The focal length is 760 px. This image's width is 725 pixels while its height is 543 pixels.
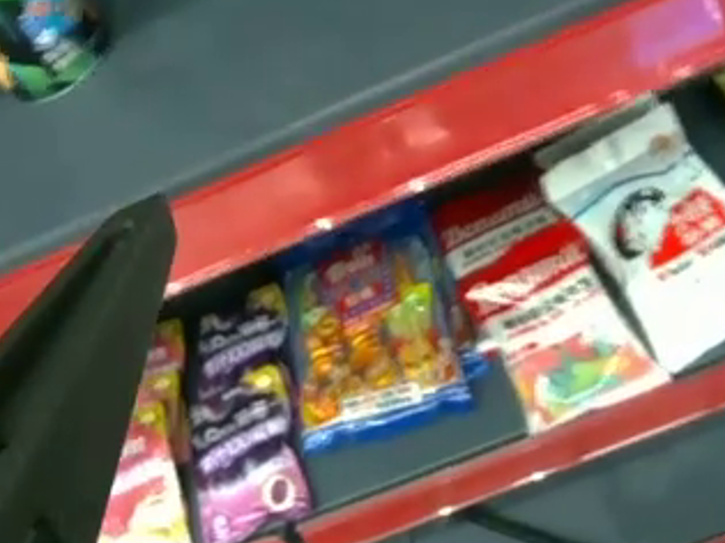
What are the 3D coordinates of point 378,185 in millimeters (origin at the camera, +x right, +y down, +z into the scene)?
(8, -38, 339)

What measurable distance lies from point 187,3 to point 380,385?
0.38 metres

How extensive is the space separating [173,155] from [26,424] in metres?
0.29

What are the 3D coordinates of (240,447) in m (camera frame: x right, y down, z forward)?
(-0.114, 0.167, 0.733)

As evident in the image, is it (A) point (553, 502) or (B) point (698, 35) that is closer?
(B) point (698, 35)

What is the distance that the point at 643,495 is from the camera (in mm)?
941

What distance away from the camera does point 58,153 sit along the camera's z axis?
40.4 centimetres

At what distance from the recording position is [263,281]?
2.724 ft

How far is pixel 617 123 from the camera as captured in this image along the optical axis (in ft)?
2.31

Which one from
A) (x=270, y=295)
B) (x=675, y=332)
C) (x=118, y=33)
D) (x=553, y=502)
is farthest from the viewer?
(x=553, y=502)

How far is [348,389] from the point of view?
2.295 feet

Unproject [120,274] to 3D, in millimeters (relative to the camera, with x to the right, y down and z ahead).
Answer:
(-32, 0, 105)

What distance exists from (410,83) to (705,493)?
2.621ft

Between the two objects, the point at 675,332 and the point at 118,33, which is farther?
the point at 675,332

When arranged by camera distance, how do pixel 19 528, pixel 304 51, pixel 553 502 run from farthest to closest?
pixel 553 502 > pixel 304 51 > pixel 19 528

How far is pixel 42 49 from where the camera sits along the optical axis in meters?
0.41

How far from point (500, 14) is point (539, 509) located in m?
0.80

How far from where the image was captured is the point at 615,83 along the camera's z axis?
12.51 inches

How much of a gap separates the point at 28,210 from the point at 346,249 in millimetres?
420

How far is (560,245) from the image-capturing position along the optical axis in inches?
26.64

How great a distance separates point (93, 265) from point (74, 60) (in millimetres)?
361

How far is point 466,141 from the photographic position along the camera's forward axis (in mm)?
329
